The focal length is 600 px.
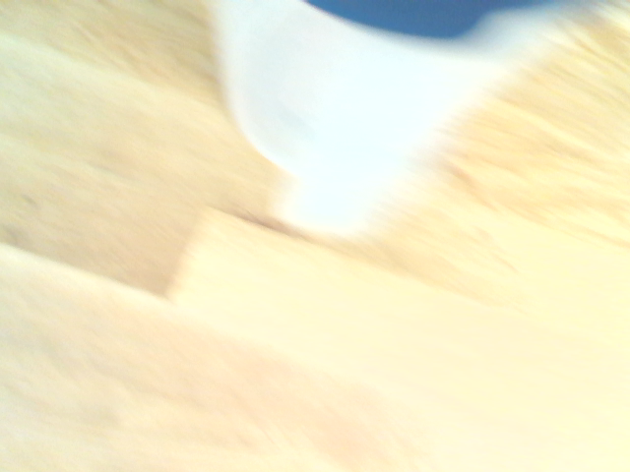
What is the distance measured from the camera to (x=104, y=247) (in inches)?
11.74

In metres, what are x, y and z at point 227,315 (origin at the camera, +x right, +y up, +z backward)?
(-0.046, -0.044, -0.308)

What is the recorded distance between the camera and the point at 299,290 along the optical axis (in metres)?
0.31

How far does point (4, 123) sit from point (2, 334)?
0.10 metres

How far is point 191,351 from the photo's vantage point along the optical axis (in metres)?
0.31

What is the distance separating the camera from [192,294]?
306 mm

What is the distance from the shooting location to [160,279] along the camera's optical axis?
1.000 feet

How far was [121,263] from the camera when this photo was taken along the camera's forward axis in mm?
300

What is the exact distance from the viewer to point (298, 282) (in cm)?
30.9

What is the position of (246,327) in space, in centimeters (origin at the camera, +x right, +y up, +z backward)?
(-3.6, -5.0, -30.9)

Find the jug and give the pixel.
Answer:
[335, 118]

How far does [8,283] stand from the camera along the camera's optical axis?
0.965 ft
